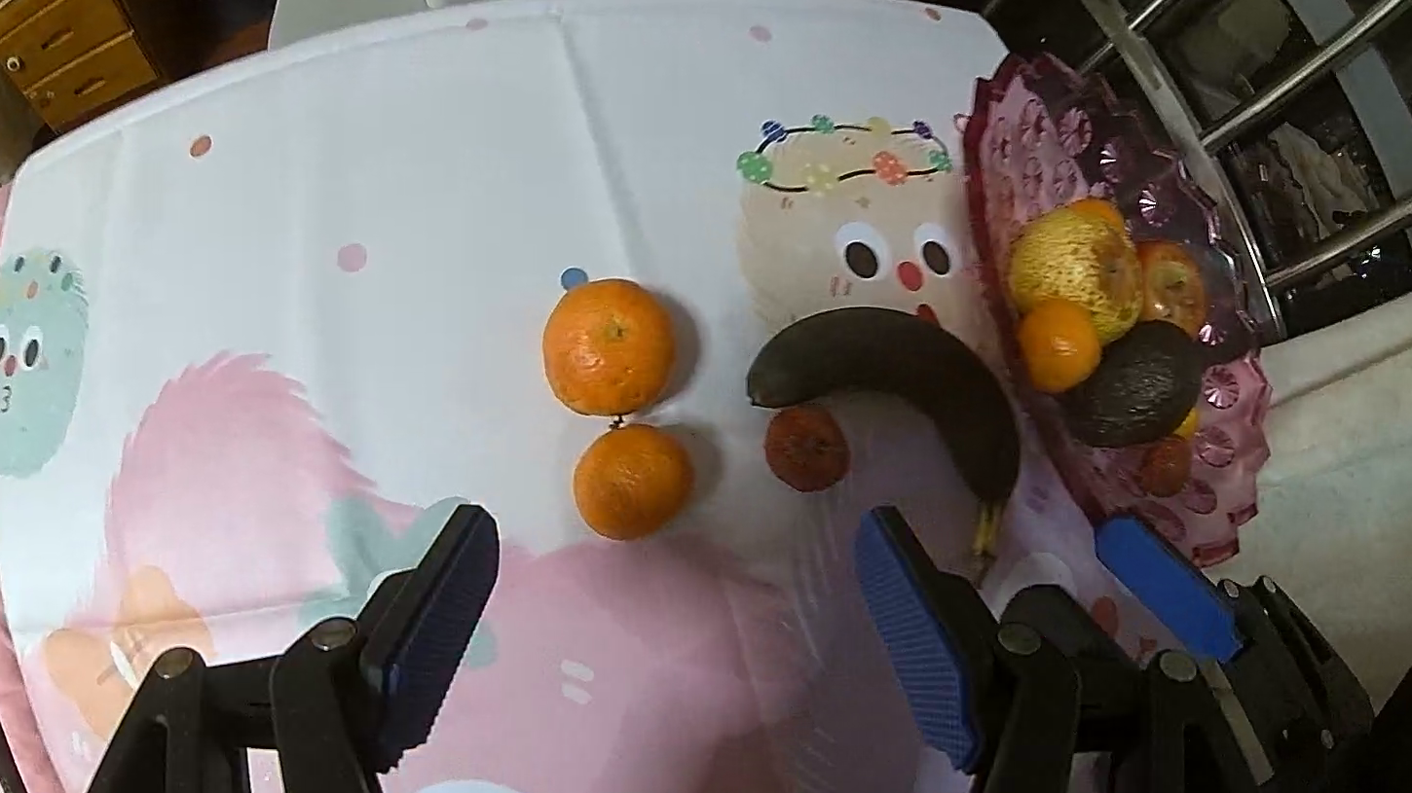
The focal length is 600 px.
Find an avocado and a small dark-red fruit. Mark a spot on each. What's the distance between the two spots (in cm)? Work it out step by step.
Avocado: at (1145, 384), depth: about 20.7 cm
Small dark-red fruit: at (806, 448), depth: about 20.2 cm
Offset across the image: about 16.8 cm
Depth offset = 20.7 - 20.2 = 0.5 cm
Distance = sqrt(offset across the image^2 + depth offset^2) = sqrt(16.8^2 + 0.5^2) = 16.8 cm
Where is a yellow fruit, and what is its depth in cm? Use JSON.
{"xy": [1072, 272], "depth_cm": 21.7}
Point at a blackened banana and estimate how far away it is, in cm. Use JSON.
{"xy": [897, 375], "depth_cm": 22.2}
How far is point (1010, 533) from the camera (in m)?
0.24
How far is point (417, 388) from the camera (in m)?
0.20
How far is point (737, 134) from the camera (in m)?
0.26
